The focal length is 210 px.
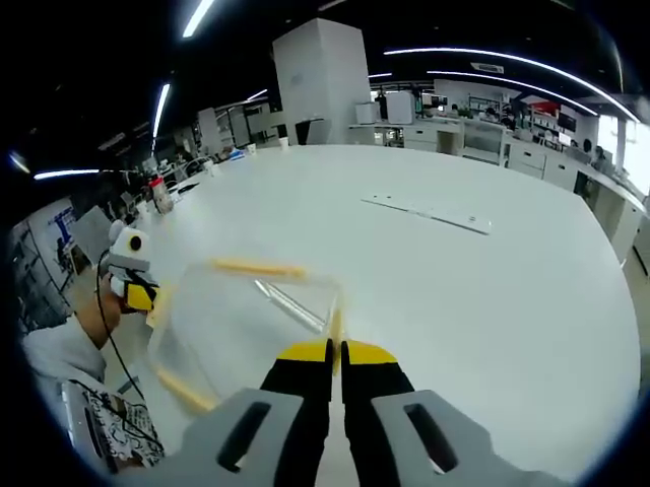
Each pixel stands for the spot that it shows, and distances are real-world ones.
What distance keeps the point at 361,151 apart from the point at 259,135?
589.3cm

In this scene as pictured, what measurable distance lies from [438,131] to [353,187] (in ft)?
6.208

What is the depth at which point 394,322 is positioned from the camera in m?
0.229

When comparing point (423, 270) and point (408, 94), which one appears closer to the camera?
point (423, 270)

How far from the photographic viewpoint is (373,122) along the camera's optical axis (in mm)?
2323

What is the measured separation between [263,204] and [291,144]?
3181 mm

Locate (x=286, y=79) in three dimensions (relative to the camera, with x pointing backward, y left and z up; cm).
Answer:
(-254.5, 81.0, 266.6)

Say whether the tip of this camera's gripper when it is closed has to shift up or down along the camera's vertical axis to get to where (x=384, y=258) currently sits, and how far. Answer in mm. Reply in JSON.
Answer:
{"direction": "up", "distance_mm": 40}

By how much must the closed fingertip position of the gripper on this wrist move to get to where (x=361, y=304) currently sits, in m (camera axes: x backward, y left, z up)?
(-0.129, -0.017, -0.015)

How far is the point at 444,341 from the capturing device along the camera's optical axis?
0.642 feet

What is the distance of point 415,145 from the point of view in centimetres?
203.7

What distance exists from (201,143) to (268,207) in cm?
605.8

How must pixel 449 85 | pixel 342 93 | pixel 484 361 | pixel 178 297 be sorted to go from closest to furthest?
pixel 484 361 < pixel 178 297 < pixel 342 93 < pixel 449 85

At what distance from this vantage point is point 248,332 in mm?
240

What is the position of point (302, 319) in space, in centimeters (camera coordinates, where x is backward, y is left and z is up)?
(-25.1, 4.4, -8.8)

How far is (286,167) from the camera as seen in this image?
35.26 inches

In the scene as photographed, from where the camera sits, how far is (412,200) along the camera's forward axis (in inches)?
18.45

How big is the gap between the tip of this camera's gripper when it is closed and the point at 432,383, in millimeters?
114

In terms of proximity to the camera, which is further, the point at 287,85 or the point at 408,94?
the point at 287,85

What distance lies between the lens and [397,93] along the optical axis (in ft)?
6.131

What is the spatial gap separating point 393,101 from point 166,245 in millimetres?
2473

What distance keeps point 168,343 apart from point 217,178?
3.615 ft

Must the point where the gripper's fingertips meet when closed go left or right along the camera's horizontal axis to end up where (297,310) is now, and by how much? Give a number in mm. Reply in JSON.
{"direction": "left", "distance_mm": 63}

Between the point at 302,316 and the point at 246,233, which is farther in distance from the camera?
the point at 246,233

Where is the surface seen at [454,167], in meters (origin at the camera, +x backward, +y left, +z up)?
(-0.658, -0.422, 0.291)

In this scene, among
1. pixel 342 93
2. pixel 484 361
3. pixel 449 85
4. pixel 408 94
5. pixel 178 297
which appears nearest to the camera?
pixel 484 361

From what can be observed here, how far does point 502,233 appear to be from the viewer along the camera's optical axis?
1.064ft
